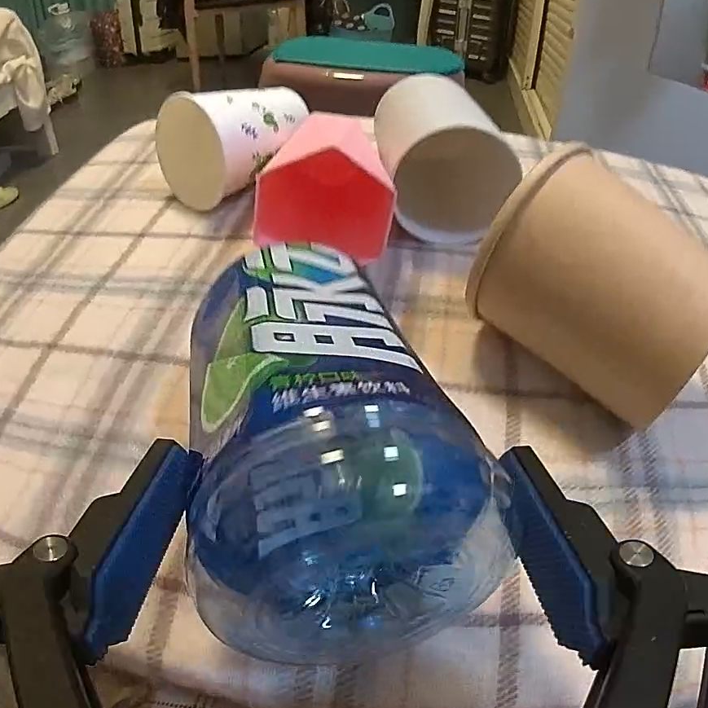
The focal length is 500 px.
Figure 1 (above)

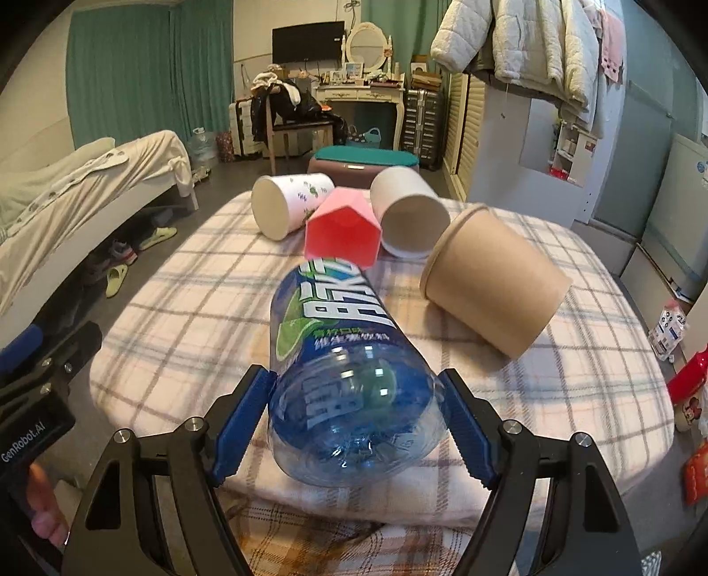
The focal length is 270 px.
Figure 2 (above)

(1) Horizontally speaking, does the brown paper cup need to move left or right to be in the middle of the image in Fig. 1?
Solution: Left
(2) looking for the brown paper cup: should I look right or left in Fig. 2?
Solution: Right
